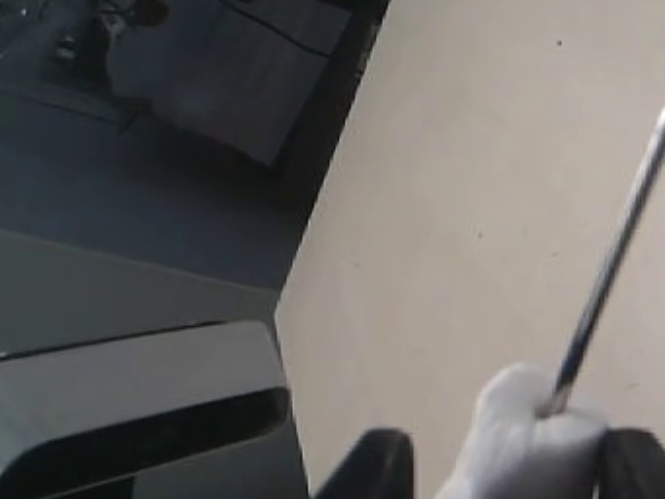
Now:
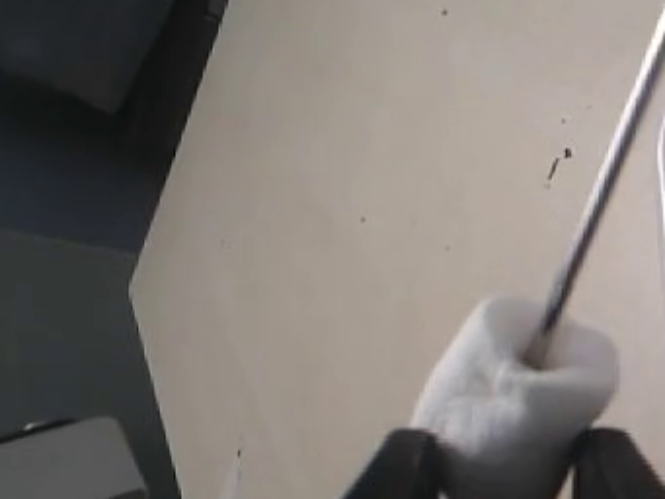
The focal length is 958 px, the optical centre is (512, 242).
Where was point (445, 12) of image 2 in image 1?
[561, 43]
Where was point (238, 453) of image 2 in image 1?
hidden
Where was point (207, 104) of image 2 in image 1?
[349, 144]
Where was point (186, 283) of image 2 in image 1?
[323, 307]
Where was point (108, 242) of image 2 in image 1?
[257, 283]
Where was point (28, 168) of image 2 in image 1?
[191, 214]
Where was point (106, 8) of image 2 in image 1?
[266, 68]
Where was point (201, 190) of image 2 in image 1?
[340, 221]
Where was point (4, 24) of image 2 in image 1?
[177, 83]
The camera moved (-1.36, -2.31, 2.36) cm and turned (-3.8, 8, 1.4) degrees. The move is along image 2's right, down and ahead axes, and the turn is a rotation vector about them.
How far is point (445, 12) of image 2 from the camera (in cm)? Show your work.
In image 1: (561, 43)
Lens distortion: small
Corrected for the turn = (561, 43) rotated by (3.8, -8, -1.4) degrees = (421, -25)
Parallax in y = -25 - 12 = -37 px
Pixels from centre = -25 - 242 = -267 px
Depth = (focal length * move down - pixels from centre * move ahead) / parallax = (958 * (-2.31) - (-267) * 2.36) / (-37) = (-2212.98 - (-630.12)) / (-37) = -1582.86 / (-37) = 42.8 cm
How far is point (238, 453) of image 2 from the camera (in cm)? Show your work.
In image 1: hidden, so can't triangulate
Depth: about 51.2 cm
